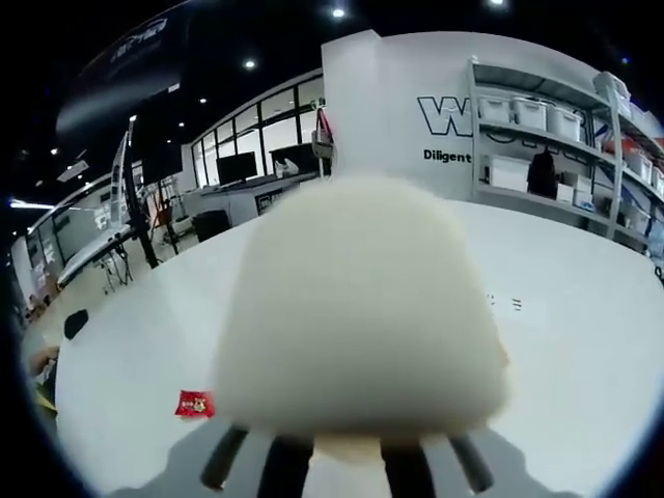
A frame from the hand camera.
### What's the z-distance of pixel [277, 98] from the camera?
approximately 2.91 m

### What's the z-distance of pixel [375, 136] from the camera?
approximately 2.03 m

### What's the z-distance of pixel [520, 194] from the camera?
approximately 1.27 m

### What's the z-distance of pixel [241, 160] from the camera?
approximately 2.27 m

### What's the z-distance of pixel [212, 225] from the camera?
approximately 2.02 m

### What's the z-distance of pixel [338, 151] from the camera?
approximately 2.27 m

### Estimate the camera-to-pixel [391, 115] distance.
approximately 1.92 m

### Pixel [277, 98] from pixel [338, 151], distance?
approximately 2.08 m

